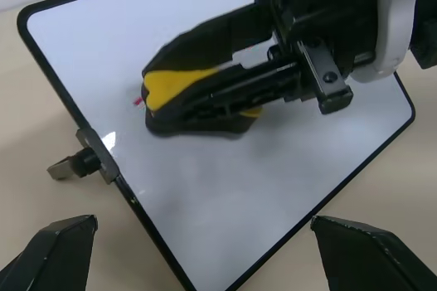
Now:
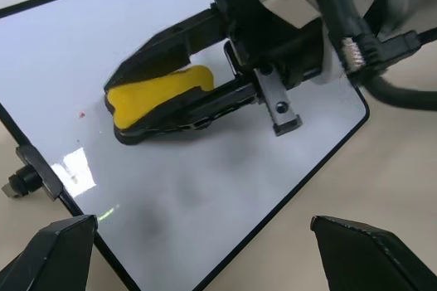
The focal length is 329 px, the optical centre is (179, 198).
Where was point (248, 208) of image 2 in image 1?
[293, 203]
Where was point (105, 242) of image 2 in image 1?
[157, 227]
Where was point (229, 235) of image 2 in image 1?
[274, 229]
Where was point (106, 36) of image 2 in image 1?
[164, 23]
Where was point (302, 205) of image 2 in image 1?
[345, 203]
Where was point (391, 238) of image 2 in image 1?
on the gripper
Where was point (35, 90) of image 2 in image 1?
[95, 74]
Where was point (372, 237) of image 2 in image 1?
on the gripper
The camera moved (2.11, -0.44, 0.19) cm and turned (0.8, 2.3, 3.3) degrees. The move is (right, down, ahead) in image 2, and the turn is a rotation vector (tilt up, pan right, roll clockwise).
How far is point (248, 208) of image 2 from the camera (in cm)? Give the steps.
Match in image 1: (293, 203)
Lens distortion: small
Corrected for the turn = (293, 203) rotated by (-0.8, -2.3, -3.3) degrees = (279, 201)
Shift in x = 279 - 248 = 31 px
Pixels from centre = 279 - 179 = 100 px
Depth = (focal length * move right - pixels from centre * move ahead) / shift = (329 * 2.11 - 100 * 0.19) / 31 = (694.19 - 19) / 31 = 675.19 / 31 = 21.8 cm
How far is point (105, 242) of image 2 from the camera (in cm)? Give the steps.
Match in image 1: (157, 227)
Lens distortion: small
Corrected for the turn = (157, 227) rotated by (-0.8, -2.3, -3.3) degrees = (146, 233)
Shift in x = 146 - 105 = 41 px
Pixels from centre = 146 - 179 = -33 px
Depth = (focal length * move right - pixels from centre * move ahead) / shift = (329 * 2.11 - (-33) * 0.19) / 41 = (694.19 - (-6.27)) / 41 = 700.46 / 41 = 17.1 cm
